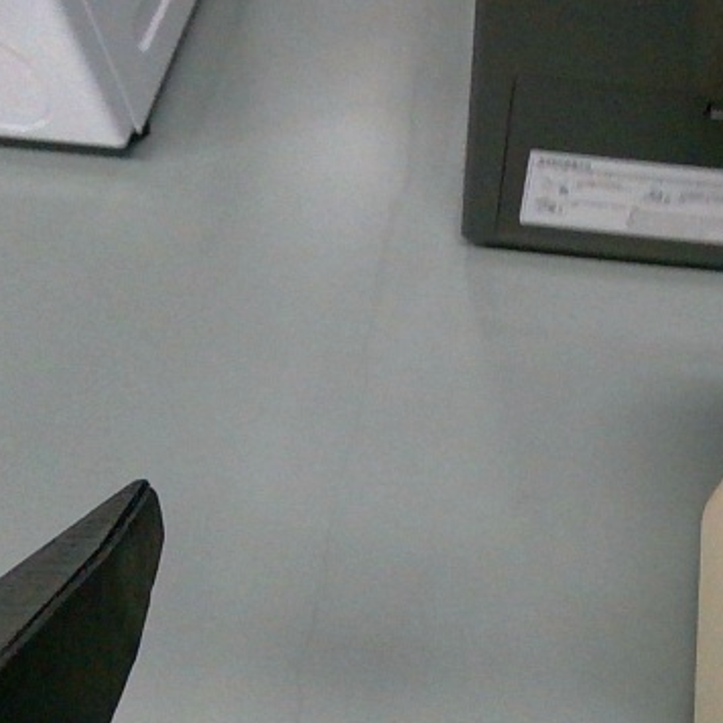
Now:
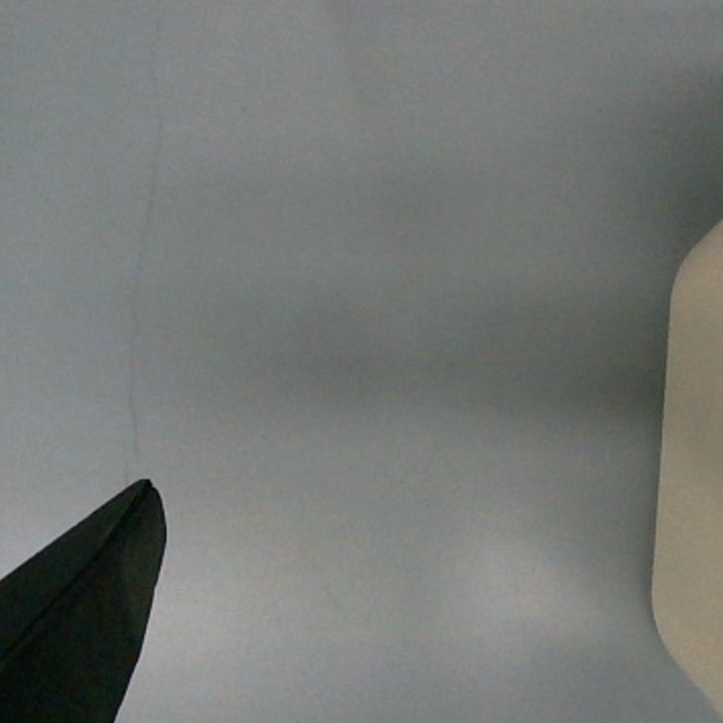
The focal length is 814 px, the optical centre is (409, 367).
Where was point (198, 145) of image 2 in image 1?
[385, 398]
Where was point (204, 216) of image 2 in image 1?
[385, 442]
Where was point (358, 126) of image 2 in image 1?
[489, 396]
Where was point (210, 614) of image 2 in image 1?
[366, 712]
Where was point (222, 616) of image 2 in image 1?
[374, 715]
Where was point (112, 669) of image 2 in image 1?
on the gripper
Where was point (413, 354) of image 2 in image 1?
[520, 543]
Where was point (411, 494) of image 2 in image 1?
[515, 639]
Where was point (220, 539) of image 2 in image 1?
[378, 658]
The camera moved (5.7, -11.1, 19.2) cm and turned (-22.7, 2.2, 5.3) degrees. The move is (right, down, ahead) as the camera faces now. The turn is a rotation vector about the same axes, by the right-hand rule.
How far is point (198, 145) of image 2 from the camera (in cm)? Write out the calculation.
Match in image 1: (385, 398)
Lens distortion: small
With the camera's turn undone = (385, 398) rotated by (22.7, -2.2, -5.3) degrees = (338, 66)
Parallax in x = 338 - 198 = 140 px
Pixels from centre = 338 - 409 = -71 px
Depth = (focal length × move right - pixels from centre × move ahead) / parallax = (814 × 5.7 - (-71) × 19.2) / 140 = (4639.8 - (-1363.2)) / 140 = 6003 / 140 = 42.9 cm
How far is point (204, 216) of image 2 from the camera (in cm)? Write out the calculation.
Match in image 1: (385, 442)
Lens distortion: small
With the camera's turn undone = (385, 442) rotated by (22.7, -2.2, -5.3) degrees = (343, 115)
Parallax in x = 343 - 204 = 139 px
Pixels from centre = 343 - 409 = -66 px
Depth = (focal length × move right - pixels from centre × move ahead) / parallax = (814 × 5.7 - (-66) × 19.2) / 139 = (4639.8 - (-1267.2)) / 139 = 5907 / 139 = 42.5 cm
